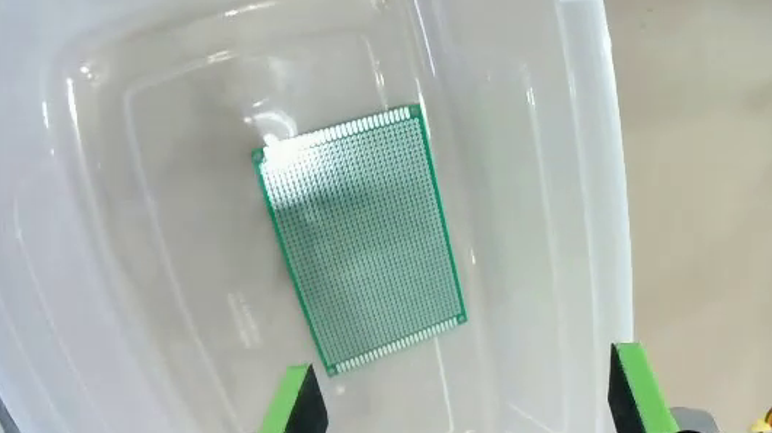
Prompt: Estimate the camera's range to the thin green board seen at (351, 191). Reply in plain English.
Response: The camera is separated from the thin green board seen at (351, 191) by 244 millimetres.

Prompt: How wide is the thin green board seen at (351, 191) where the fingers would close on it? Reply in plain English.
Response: The estimated width of the thin green board seen at (351, 191) is 81 millimetres.

